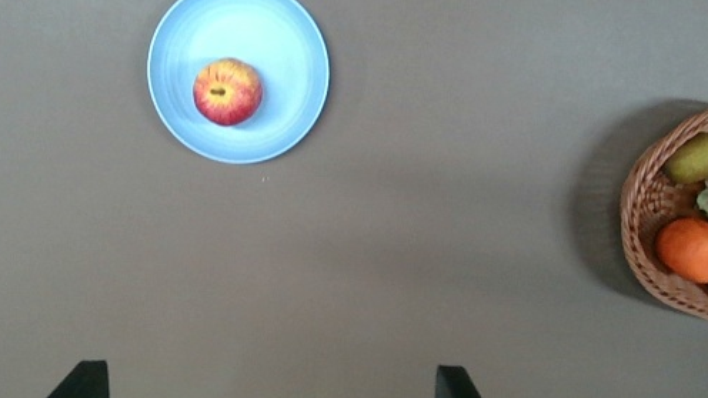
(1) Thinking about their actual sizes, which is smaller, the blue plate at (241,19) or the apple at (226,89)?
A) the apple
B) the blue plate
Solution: A)
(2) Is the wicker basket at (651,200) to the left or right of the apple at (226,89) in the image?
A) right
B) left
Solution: A)
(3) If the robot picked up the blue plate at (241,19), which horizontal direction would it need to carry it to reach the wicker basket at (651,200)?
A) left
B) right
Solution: B)
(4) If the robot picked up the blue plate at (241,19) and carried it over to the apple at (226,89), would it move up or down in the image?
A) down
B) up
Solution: A)
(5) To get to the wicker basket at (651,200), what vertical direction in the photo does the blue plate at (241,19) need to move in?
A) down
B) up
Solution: A)
